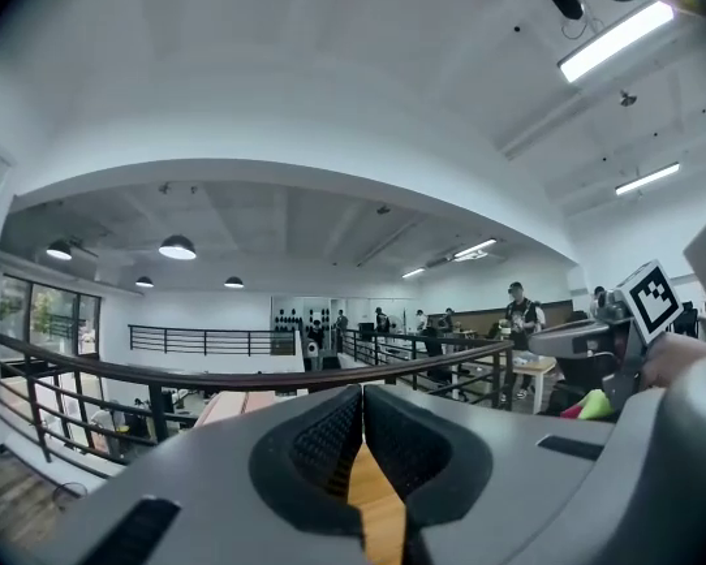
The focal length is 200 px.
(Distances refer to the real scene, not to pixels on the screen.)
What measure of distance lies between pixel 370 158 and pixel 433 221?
10.805 ft

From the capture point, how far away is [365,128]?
126.3 cm

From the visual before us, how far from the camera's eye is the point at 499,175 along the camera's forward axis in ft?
6.02

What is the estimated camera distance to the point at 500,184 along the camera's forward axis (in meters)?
1.79

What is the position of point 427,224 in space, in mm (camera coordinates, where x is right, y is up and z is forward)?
(1665, 1307, 4156)

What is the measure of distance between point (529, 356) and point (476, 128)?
2748 mm

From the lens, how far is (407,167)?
1303 millimetres

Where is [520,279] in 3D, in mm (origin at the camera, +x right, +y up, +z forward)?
(4303, 116, 4152)

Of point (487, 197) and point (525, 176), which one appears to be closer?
point (487, 197)

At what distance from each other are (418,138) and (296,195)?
2.58 meters

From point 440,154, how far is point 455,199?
49.4 centimetres

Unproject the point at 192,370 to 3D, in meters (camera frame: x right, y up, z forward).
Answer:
(-5.117, -2.740, 4.928)

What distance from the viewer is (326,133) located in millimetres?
1137

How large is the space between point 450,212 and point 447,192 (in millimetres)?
180

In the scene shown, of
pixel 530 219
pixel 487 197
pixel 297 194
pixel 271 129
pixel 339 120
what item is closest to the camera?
pixel 271 129

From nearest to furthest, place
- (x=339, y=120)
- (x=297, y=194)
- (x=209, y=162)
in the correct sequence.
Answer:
(x=209, y=162)
(x=339, y=120)
(x=297, y=194)

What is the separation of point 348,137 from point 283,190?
96.68 inches

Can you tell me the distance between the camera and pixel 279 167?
1018 millimetres

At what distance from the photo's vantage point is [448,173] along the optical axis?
57.64 inches

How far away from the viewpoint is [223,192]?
2.99 meters

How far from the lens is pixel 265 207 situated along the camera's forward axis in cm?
367.1

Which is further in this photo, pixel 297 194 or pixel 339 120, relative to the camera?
pixel 297 194

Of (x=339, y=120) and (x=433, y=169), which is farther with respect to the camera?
(x=433, y=169)
